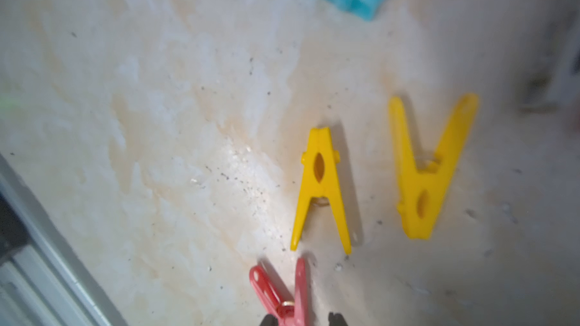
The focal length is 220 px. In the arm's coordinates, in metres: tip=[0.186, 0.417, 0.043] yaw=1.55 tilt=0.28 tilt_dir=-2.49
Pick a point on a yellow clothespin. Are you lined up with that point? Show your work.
Yellow clothespin: at (320, 178)
Spot straight below the gripper: (314, 280)
Error right in the picture: about 0.003 m
Error up in the picture: about 0.053 m
Picture right, in the arm's axes = (cos(yaw), sin(yaw)) = (cos(1.55), sin(1.55)) = (0.021, 1.000)
Picture up, in the arm's axes = (-sin(yaw), cos(yaw)) = (-1.000, 0.021)
Move = error right * picture right + error up * picture up = 0.003 * (0.021, 1.000) + 0.053 * (-1.000, 0.021) = (-0.053, 0.004) m
Target = tip + move = (0.186, 0.417) + (-0.053, 0.004) = (0.133, 0.421) m
Length of the move = sqrt((-0.053)^2 + 0.004^2) = 0.053 m
Lined up (within 0.02 m)? 0.053 >= 0.02, so no
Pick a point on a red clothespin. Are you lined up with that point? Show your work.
Red clothespin: at (288, 311)
Spot straight below the gripper: (314, 280)
Error right in the picture: about -0.014 m
Error up in the picture: about -0.019 m
Picture right, in the arm's axes = (cos(yaw), sin(yaw)) = (cos(1.55), sin(1.55)) = (0.021, 1.000)
Picture up, in the arm's axes = (-sin(yaw), cos(yaw)) = (-1.000, 0.021)
Move = error right * picture right + error up * picture up = -0.014 * (0.021, 1.000) + (-0.019) * (-1.000, 0.021) = (0.019, -0.014) m
Target = tip + move = (0.186, 0.417) + (0.019, -0.014) = (0.205, 0.403) m
Length of the move = sqrt(0.019^2 + (-0.014)^2) = 0.024 m
Lined up (within 0.02 m)? 0.024 >= 0.02, so no
